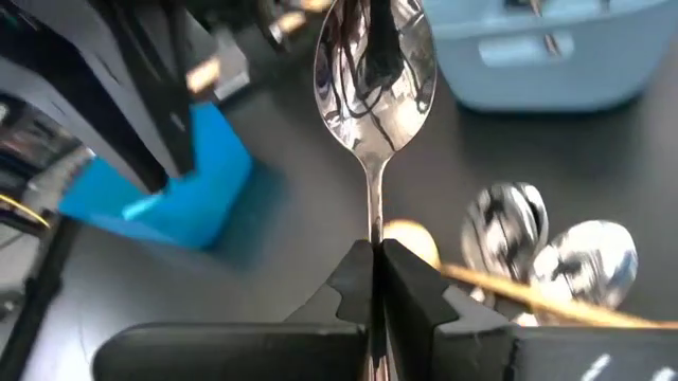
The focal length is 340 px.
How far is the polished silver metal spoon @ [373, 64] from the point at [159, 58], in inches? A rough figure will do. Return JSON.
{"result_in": 3}
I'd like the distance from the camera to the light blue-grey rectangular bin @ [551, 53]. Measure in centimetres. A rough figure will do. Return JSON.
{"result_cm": 19}
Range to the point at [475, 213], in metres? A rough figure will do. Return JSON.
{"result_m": 0.19}
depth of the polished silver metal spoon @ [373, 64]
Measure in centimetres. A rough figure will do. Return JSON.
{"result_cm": 11}
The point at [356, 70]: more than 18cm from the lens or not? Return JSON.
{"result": false}
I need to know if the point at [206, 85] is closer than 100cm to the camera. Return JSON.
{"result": true}
